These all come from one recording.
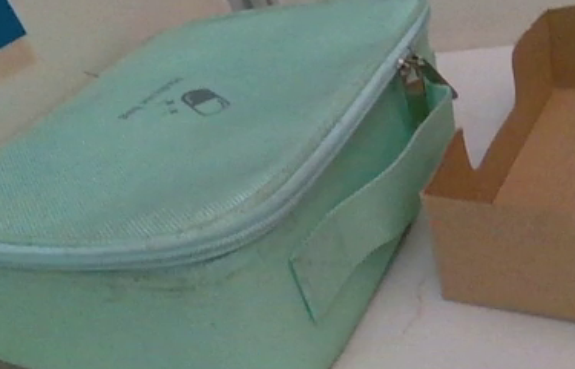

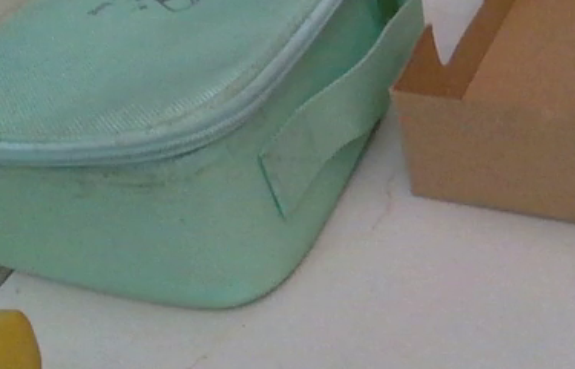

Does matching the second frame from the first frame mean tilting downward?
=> yes
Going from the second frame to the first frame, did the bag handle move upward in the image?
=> no
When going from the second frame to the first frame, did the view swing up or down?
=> up
